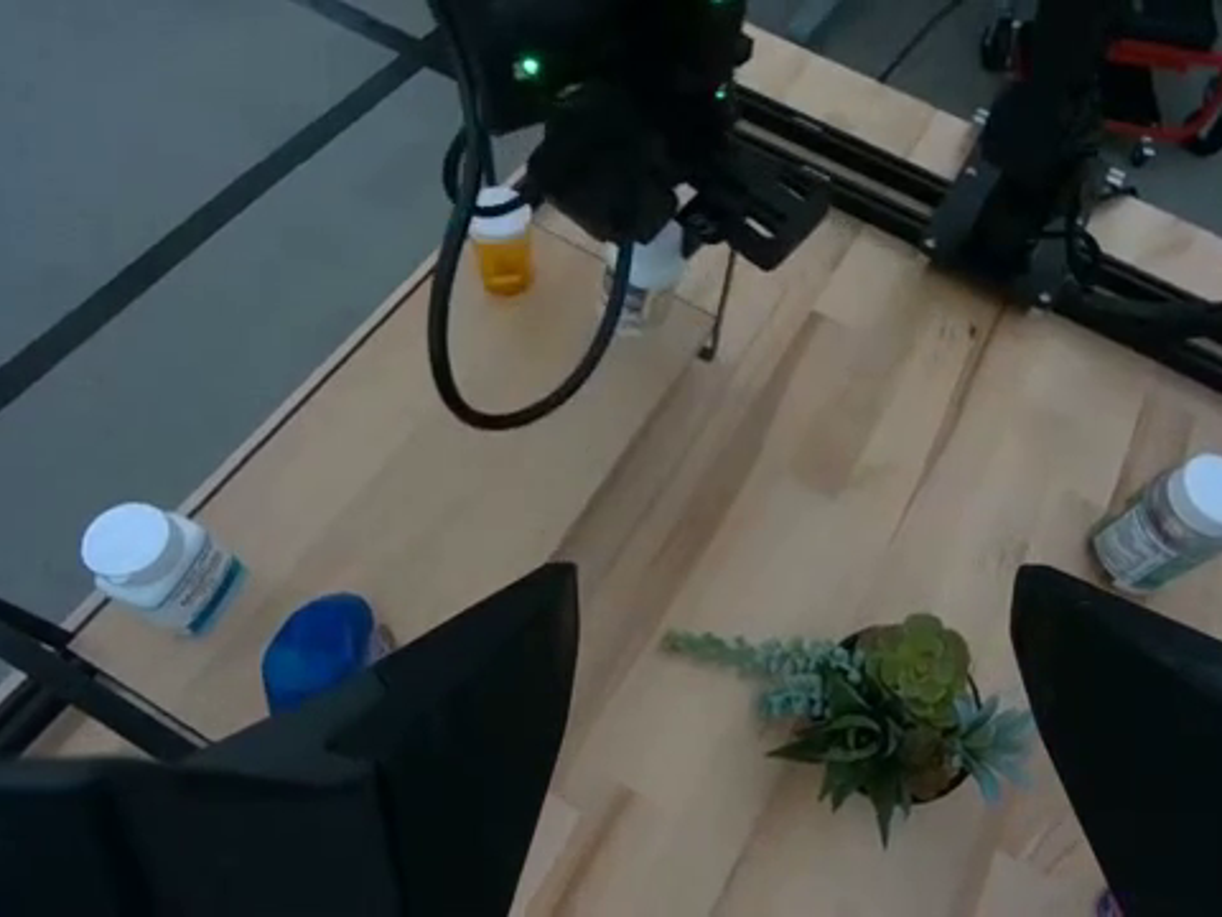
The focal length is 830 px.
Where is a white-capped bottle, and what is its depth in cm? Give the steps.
Position in the image: (159, 564)
Opposite edges: (90, 522), (225, 603)
Span in pixels = sqrt((225 - 90)^2 + (603 - 522)^2) = 157 px
Actual span: about 8.1 cm
Depth = focal length * actual span / span in pixels = 830 * 8.1 / 157 = 42.8 cm
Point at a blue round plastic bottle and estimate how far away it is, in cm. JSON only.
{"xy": [324, 648], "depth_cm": 38.2}
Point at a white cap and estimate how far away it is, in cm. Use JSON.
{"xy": [1213, 487], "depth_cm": 51.6}
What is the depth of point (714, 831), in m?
0.492
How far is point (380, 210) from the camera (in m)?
1.710
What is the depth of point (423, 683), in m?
0.071
